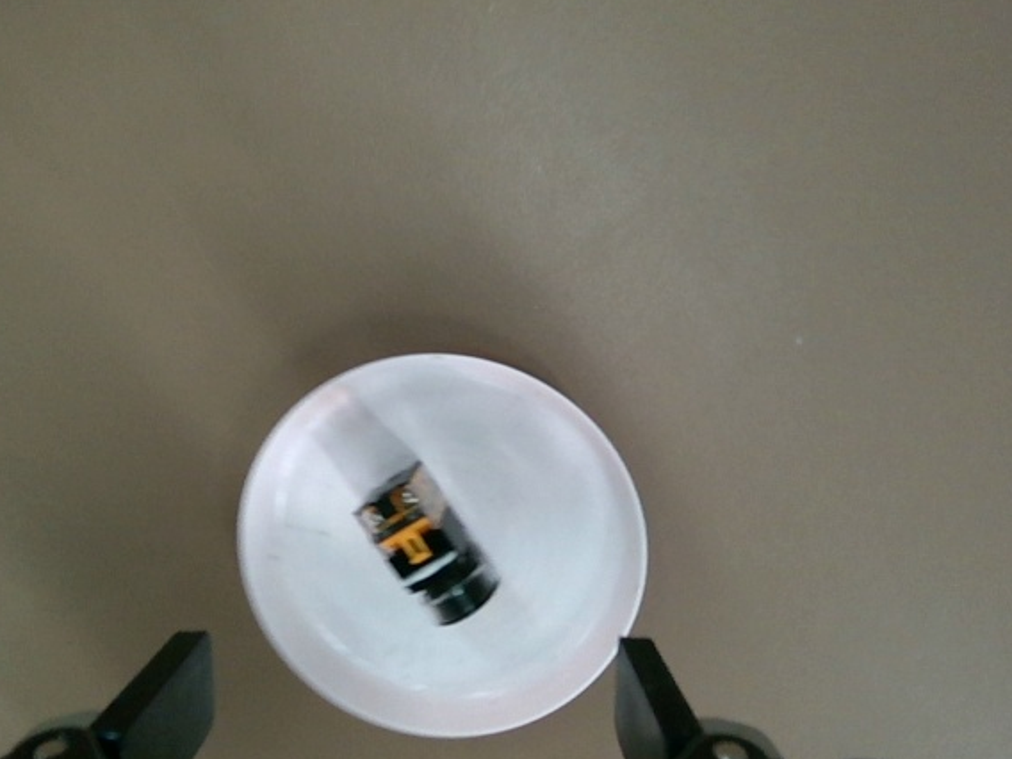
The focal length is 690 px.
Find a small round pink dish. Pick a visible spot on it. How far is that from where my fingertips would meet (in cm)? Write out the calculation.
Where the fingertips would meet: pixel (420, 653), depth: about 16.4 cm
Small round pink dish: pixel (318, 633), depth: about 32.6 cm
Forward = object depth - fingertip depth = 32.6 - 16.4 = 16.2 cm
Right of the fingertips: about -5.9 cm
Down from the fingertips: about 5.0 cm
Straight-line distance = sqrt(forward^2 + right^2 + down^2) = sqrt(16.2^2 + (-5.9)^2 + 5.0^2) = 18.0 cm
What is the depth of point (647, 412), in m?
0.306
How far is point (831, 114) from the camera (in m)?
0.278
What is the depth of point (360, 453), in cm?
31.0
